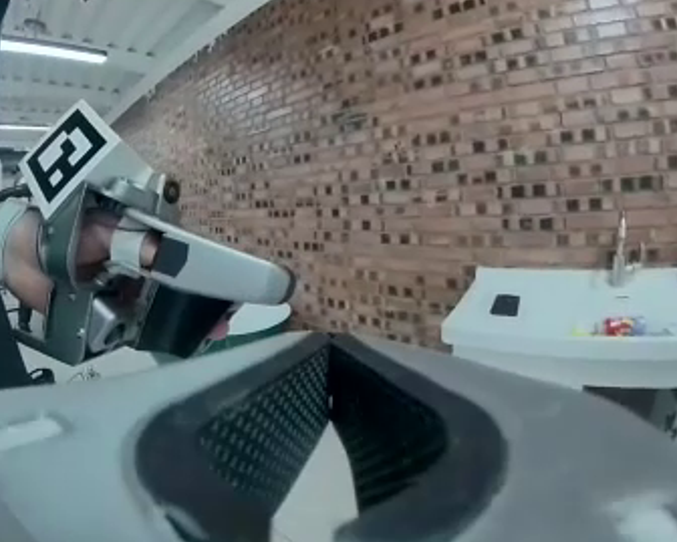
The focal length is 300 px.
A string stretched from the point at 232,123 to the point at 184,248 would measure 202.6 cm.
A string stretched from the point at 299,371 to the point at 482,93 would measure 123.7 cm.
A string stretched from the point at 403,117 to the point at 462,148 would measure 29.0 cm.
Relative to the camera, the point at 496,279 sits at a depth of 108.1 cm.
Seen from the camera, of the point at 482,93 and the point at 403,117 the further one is the point at 403,117.
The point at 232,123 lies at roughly 182.6 cm from the camera.
